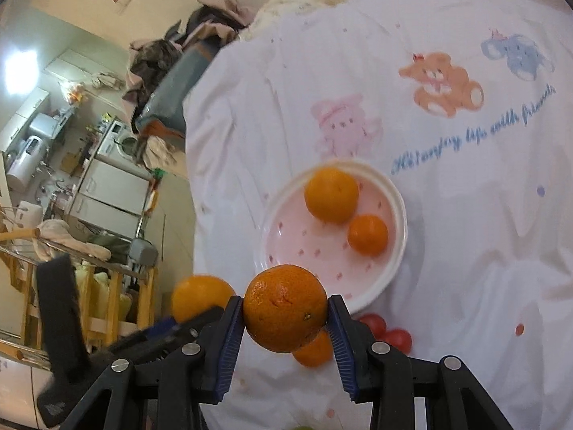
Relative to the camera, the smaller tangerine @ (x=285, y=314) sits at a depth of 10.4cm.
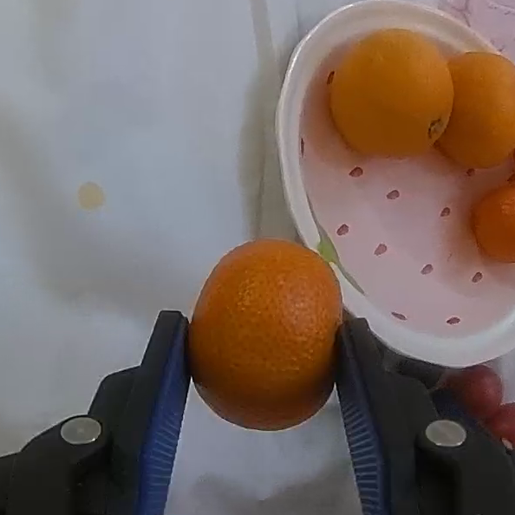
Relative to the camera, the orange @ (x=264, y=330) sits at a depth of 10.5cm.
